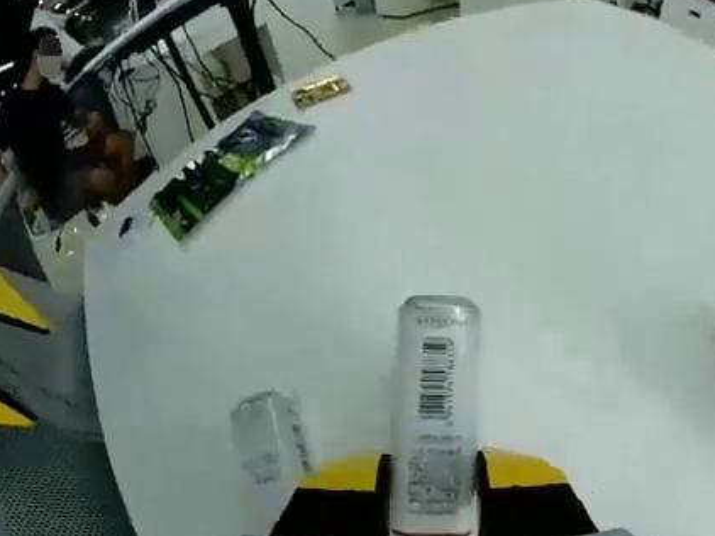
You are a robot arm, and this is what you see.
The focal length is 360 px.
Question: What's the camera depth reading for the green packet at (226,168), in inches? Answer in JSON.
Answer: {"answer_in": 12.7}

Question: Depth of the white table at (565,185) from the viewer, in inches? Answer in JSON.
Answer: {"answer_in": 8.7}

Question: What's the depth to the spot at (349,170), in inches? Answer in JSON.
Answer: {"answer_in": 10.9}

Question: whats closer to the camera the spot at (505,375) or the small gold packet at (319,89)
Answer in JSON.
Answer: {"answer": "spot at (505,375)"}

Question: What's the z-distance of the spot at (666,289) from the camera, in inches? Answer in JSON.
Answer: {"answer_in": 6.1}

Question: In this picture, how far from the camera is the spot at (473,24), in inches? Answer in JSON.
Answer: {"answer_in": 18.6}

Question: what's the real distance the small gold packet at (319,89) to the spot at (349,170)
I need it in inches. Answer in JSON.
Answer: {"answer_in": 7.0}

